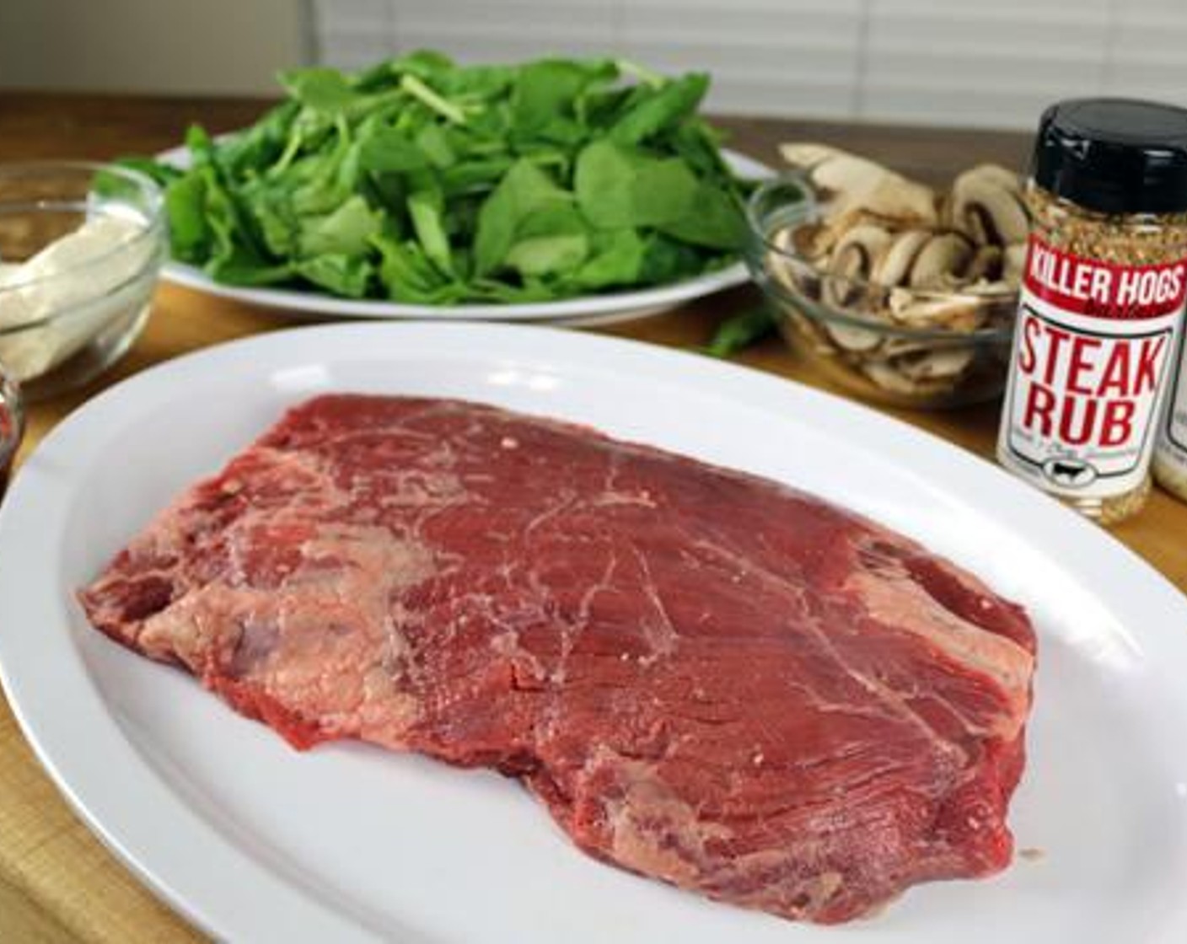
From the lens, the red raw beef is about 85.8 centimetres away.
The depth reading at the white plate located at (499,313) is 107.7 centimetres.
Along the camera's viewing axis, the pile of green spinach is 110.5 centimetres out.
